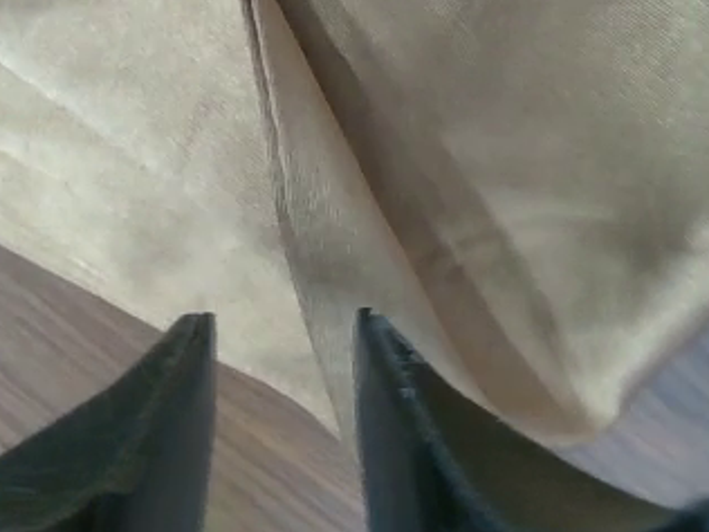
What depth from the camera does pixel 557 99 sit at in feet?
0.519

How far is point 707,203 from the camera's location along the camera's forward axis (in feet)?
0.532

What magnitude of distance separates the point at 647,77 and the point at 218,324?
12.6 cm

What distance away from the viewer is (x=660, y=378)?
7.88 inches

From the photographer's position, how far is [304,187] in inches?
6.05

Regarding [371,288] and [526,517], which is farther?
[371,288]

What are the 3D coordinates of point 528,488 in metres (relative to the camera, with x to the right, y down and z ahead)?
(0.015, 0.019, 0.078)

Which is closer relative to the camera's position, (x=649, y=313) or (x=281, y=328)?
(x=649, y=313)

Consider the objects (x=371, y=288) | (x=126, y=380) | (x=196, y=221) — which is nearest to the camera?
(x=126, y=380)

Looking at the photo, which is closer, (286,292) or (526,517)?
(526,517)

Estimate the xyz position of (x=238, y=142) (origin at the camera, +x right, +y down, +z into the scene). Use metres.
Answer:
(-0.023, -0.025, 0.175)

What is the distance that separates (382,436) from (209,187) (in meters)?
0.092

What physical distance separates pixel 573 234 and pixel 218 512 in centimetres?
18.3

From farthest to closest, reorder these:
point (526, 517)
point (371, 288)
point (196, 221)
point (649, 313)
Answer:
point (196, 221) > point (649, 313) > point (371, 288) > point (526, 517)

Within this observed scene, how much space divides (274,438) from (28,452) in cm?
18.2

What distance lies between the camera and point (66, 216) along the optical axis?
0.220m

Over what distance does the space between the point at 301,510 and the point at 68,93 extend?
16.1 cm

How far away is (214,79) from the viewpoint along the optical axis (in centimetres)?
17.1

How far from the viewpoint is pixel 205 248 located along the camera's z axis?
21.3 centimetres

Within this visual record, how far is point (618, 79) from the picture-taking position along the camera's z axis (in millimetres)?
153

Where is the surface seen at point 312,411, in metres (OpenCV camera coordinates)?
(-0.012, 0.040, 0.243)

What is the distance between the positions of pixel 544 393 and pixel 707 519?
7.08 inches

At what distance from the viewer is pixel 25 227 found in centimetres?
22.8
